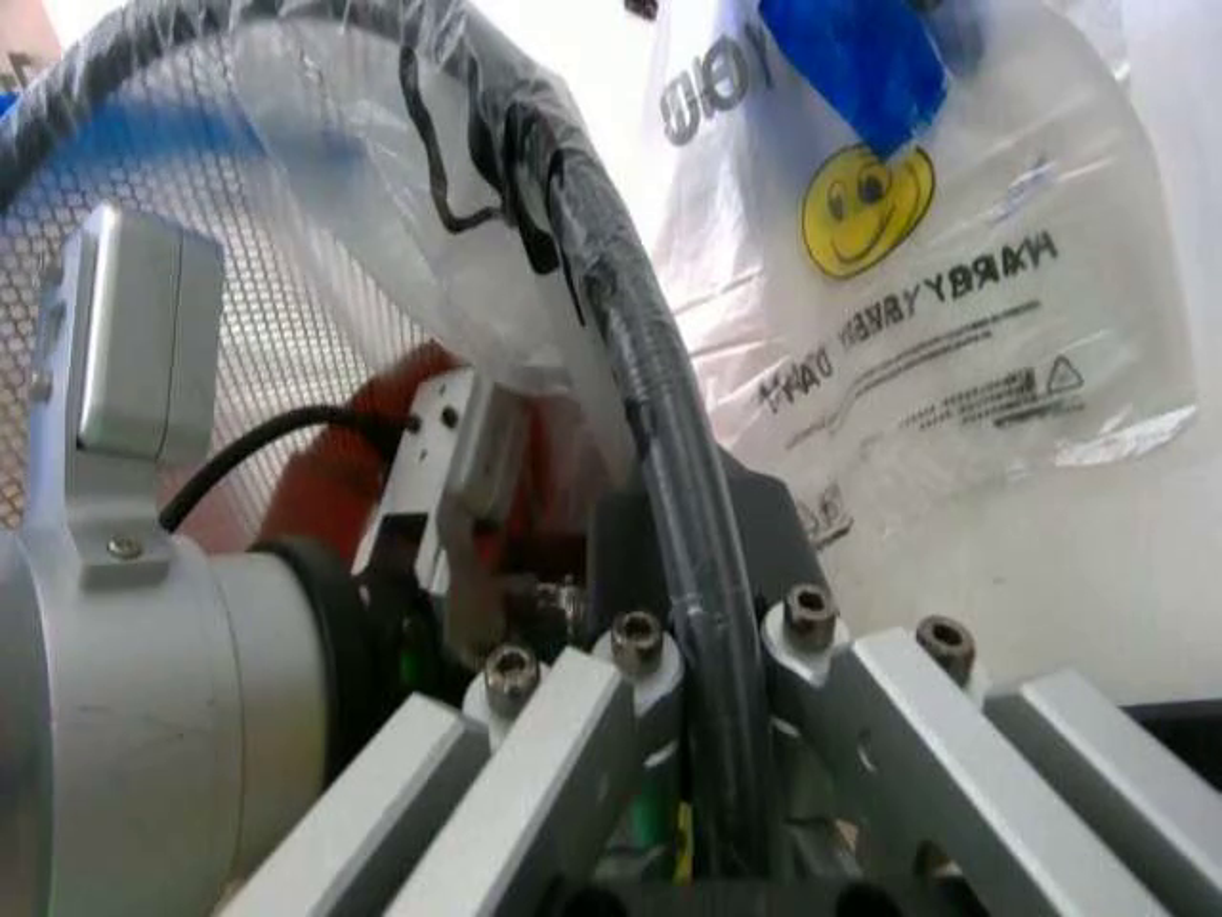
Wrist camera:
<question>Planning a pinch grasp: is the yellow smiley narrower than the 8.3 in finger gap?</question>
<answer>Yes.</answer>
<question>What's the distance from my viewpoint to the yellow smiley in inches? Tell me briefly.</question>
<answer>15.5 in from the camera.</answer>
